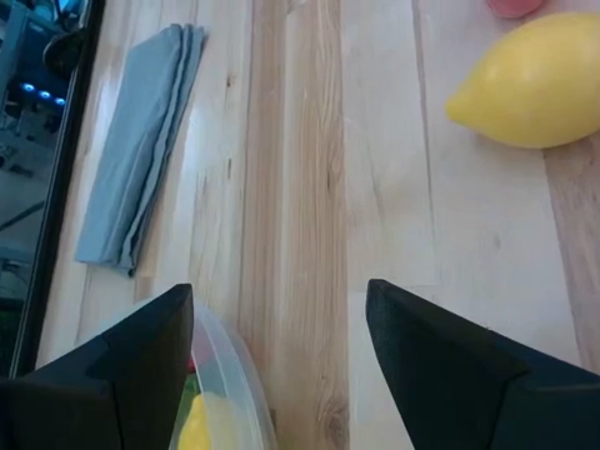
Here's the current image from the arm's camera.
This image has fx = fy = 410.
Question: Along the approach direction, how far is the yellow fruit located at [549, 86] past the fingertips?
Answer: 1.7in along the approach axis.

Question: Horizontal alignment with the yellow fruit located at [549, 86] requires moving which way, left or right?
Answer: For the yellow fruit located at [549, 86], it's right.

